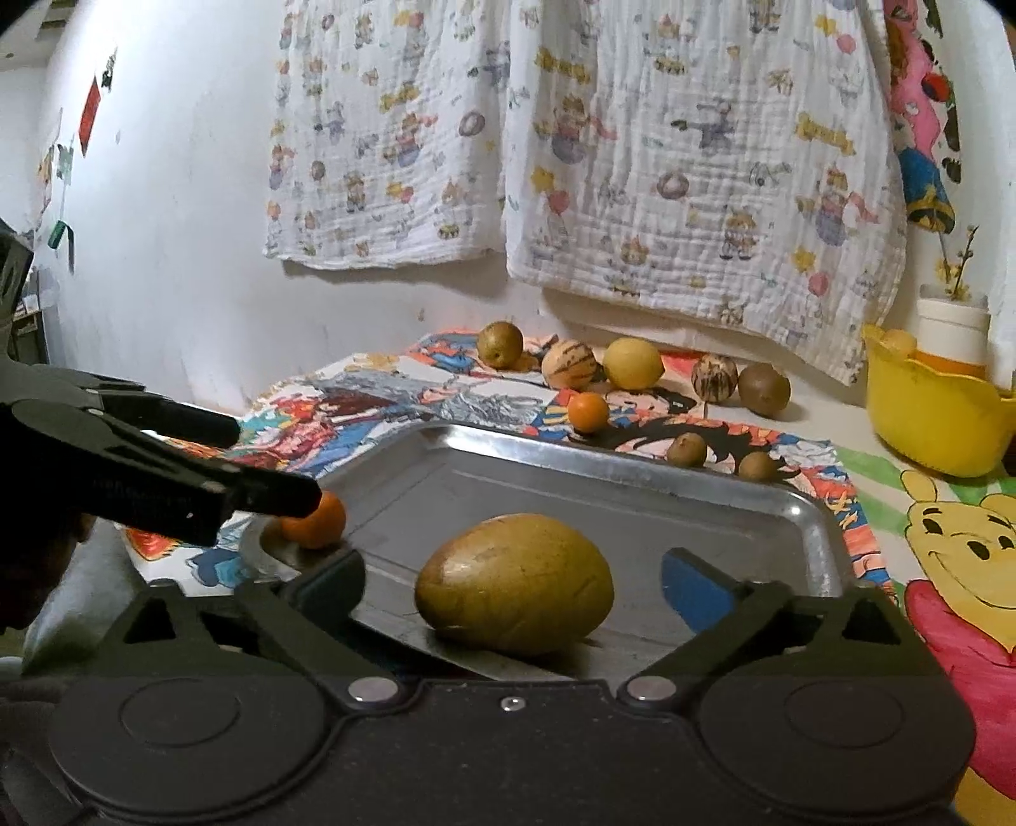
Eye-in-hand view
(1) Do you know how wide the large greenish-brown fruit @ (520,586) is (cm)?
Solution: 7 centimetres
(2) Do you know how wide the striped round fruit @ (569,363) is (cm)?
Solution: 5 centimetres
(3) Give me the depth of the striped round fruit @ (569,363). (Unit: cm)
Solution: 45 centimetres
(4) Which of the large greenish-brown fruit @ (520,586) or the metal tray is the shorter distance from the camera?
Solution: the large greenish-brown fruit
